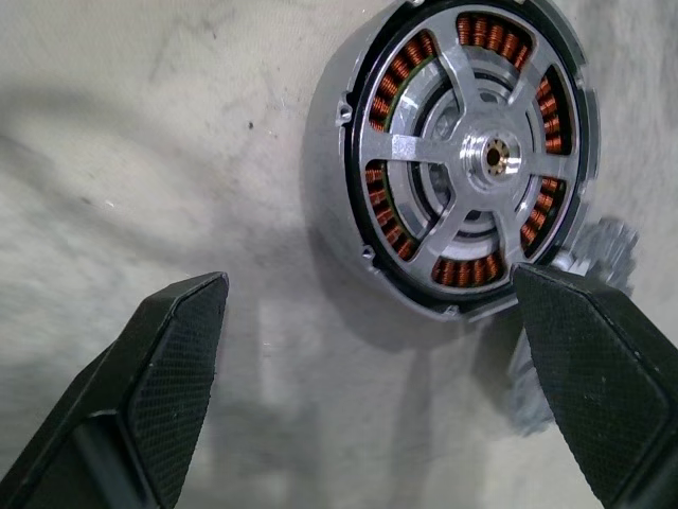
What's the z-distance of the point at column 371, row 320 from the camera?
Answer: 15.5 centimetres
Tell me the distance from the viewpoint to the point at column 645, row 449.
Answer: 6.0 centimetres
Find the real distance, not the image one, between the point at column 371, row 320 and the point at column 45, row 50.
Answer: 12.6 centimetres
